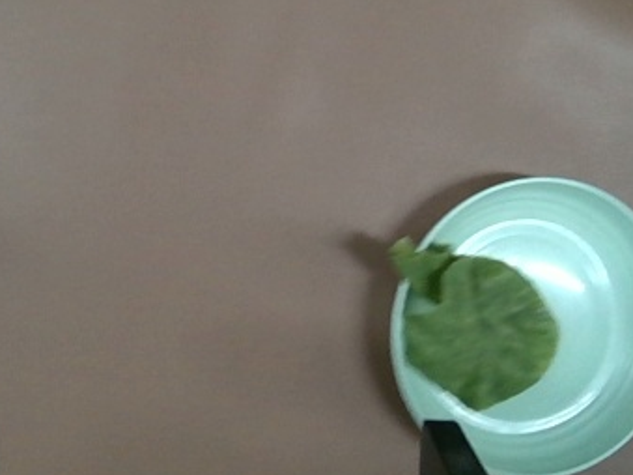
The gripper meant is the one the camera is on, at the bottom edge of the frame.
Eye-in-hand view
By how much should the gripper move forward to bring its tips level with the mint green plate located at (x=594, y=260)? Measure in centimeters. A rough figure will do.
It's 33 cm.
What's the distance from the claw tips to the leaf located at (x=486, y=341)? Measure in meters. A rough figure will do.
Estimated at 0.35 m.
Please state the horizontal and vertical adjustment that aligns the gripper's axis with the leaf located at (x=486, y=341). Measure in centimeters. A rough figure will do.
Move the gripper 16 cm right and 7 cm down.
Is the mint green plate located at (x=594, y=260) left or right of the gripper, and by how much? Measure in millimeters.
That's 241 mm right.
